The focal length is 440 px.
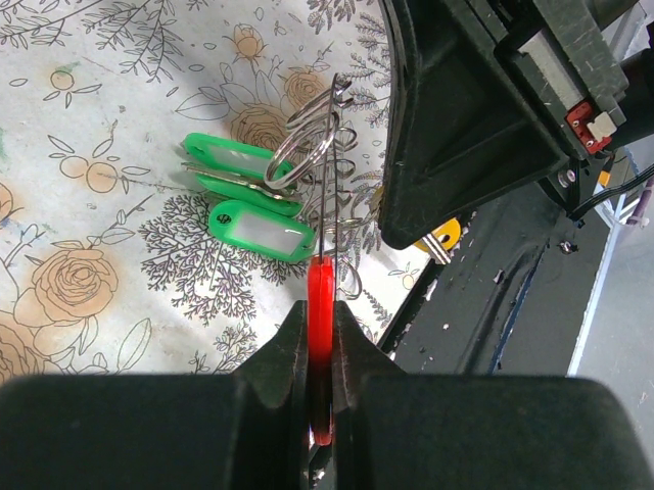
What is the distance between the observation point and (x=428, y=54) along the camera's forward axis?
0.141 metres

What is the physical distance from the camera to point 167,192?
183mm

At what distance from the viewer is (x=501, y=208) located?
0.296m

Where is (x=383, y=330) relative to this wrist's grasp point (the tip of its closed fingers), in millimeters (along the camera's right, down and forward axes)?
(30, 23, 74)

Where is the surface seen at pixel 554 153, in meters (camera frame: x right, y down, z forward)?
(0.081, -0.033, 0.155)

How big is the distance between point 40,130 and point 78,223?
1.50 inches

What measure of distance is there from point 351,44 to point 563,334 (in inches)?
9.20

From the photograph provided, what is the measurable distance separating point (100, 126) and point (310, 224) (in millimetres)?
95

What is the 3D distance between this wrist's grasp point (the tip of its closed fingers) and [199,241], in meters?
0.067

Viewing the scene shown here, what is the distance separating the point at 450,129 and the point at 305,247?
0.078m

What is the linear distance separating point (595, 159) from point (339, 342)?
0.360m

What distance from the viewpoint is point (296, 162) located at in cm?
18.7

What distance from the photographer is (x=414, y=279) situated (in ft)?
0.795

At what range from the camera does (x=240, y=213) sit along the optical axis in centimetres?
18.3

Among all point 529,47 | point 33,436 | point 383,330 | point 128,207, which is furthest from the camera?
point 383,330

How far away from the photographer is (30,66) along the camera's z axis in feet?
0.553

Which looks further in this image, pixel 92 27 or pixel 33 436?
pixel 92 27

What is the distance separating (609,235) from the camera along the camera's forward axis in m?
0.359

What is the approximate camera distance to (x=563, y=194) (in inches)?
12.90

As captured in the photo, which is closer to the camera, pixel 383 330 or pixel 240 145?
pixel 240 145

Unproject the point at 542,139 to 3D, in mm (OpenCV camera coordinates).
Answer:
(76, -37, 154)

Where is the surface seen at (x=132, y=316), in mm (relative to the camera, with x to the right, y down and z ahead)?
(-73, 27, 165)

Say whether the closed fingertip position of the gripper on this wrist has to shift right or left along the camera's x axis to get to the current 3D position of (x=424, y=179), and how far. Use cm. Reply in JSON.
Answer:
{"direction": "right", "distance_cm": 4.0}

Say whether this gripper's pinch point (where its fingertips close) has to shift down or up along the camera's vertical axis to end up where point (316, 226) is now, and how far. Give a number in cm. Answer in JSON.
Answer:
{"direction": "up", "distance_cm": 2.9}

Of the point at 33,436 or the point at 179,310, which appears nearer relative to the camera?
the point at 33,436

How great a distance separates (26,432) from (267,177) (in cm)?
16.0

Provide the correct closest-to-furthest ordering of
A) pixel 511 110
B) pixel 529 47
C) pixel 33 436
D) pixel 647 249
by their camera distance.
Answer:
pixel 33 436, pixel 529 47, pixel 511 110, pixel 647 249
